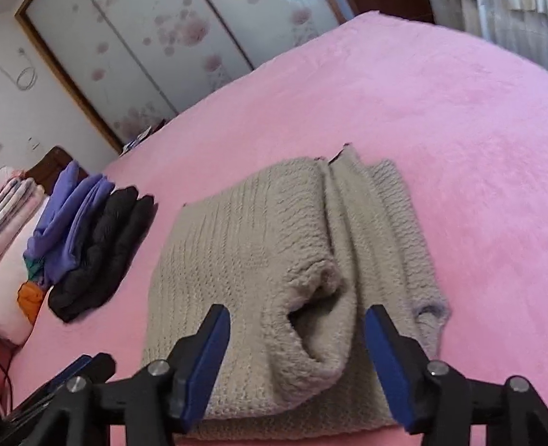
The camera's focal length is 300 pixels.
[request] How far is the flowered wardrobe doors at x=161, y=25 from me, looking through this camera, in meters? Round it. Just the number.
[reply] 1.6
[request] How far is the point at x=261, y=426 from me, looking through this camera, in meters? Round it. Just the number.
[reply] 0.2
[request] How far is the point at x=66, y=150 from me, looking through this camera, in meters? Round it. Just the number.
[reply] 1.8
[request] How far is the point at x=186, y=124 from me, looking through this camera, in meters? Round it. Just the number.
[reply] 1.2
[request] How far is the point at x=93, y=142 from me, looking through this camera, in meters? Round it. Just the number.
[reply] 2.1
[request] How far is the point at x=106, y=43 from me, looking through this camera, in meters? Round it. Just the number.
[reply] 1.7
